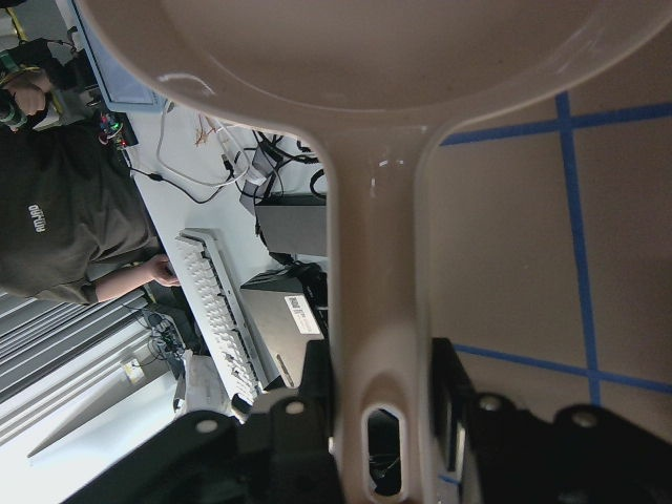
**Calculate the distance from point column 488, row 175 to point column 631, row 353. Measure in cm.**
About 22.1 cm, straight-line.

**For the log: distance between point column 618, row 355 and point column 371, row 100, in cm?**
About 43.1 cm.

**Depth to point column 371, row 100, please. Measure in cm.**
The depth is 18.3 cm.

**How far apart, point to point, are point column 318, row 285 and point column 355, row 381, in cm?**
Best guess: 58.1 cm.

